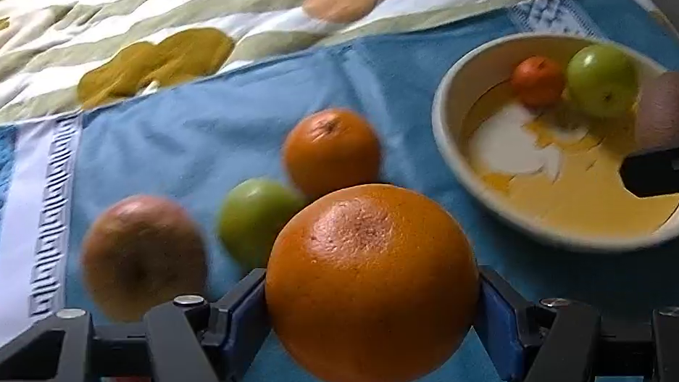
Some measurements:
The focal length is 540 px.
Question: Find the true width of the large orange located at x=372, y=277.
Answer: approx. 2in

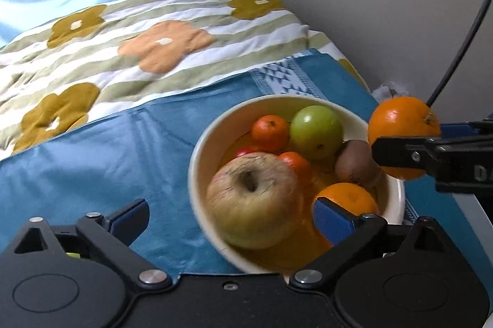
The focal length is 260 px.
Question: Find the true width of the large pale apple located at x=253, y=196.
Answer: approx. 3in

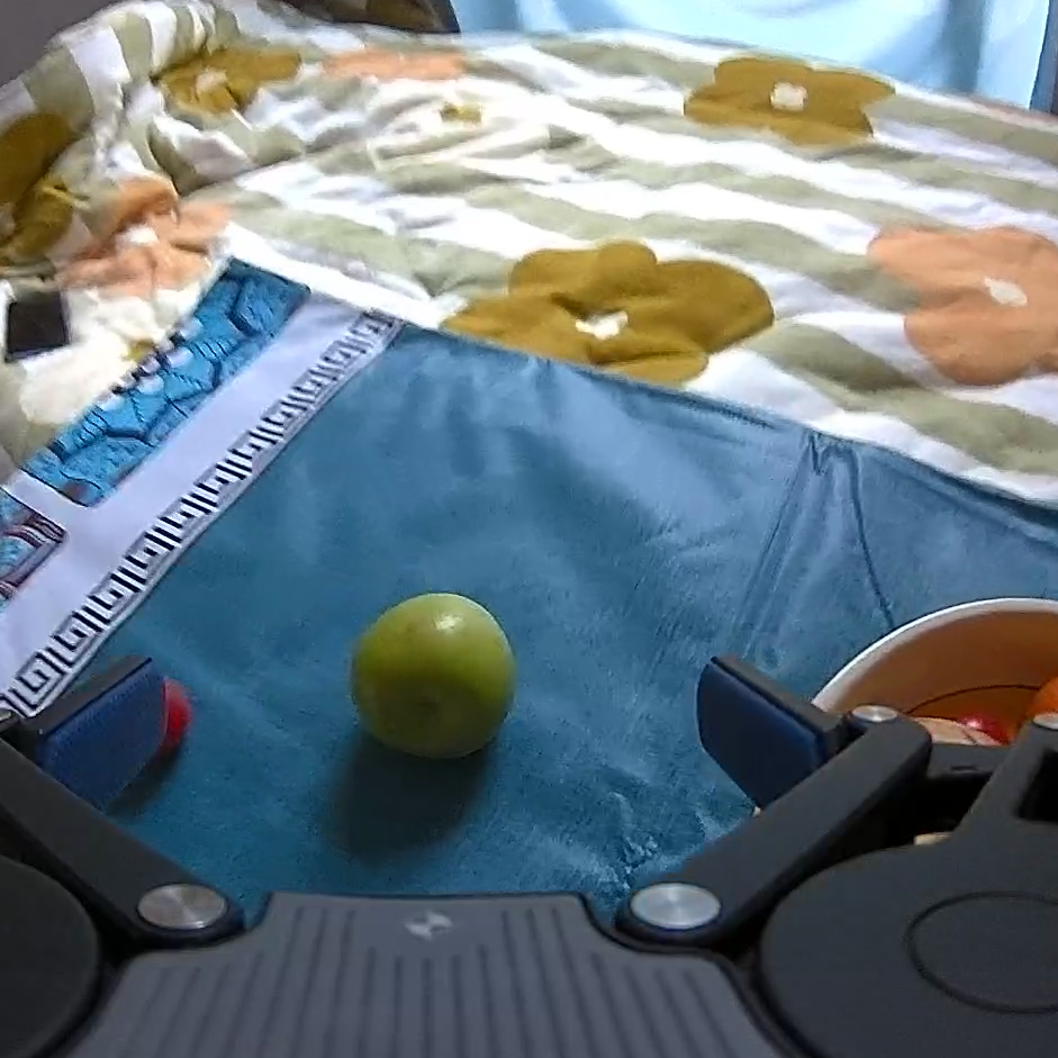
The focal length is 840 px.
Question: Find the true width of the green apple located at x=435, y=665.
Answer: approx. 2in

